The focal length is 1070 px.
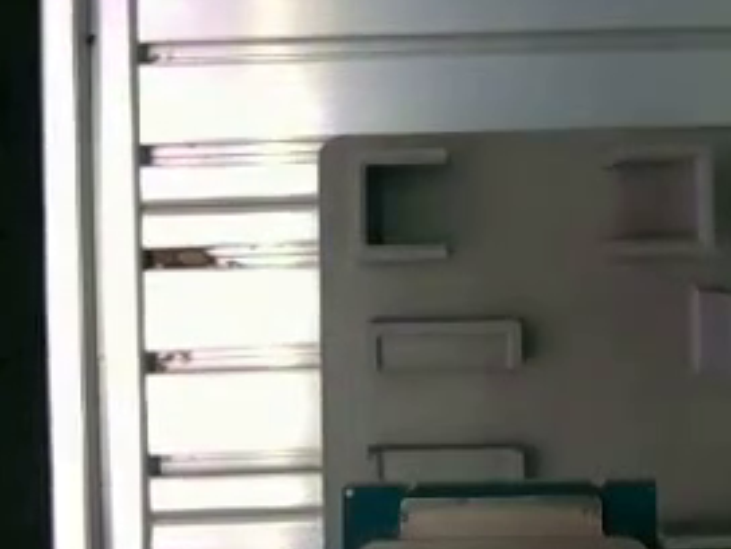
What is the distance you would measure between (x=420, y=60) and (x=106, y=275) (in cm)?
14.7

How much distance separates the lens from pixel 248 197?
0.415 metres

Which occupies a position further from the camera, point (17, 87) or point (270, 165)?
point (17, 87)

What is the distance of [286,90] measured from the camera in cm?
41.1

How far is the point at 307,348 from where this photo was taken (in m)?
0.416

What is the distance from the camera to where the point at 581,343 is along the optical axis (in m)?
0.404

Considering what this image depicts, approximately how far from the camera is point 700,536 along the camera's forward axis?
386 mm

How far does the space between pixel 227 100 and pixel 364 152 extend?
0.073 metres

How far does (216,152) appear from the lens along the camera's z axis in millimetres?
418

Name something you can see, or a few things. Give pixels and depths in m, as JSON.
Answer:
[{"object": "grey tray", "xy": [603, 345], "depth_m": 0.404}]

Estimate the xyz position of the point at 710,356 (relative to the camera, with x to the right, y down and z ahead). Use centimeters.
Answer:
(12.7, 3.0, 38.6)

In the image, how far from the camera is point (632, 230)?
40.2cm

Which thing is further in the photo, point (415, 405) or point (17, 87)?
point (17, 87)

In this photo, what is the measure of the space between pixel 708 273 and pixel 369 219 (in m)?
0.133

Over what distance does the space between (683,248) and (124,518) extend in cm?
23.3

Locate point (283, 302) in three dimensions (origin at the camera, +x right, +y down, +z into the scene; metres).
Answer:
(-0.031, 0.010, 0.415)

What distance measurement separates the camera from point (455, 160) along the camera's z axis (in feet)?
1.327

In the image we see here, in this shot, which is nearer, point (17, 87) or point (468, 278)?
point (468, 278)
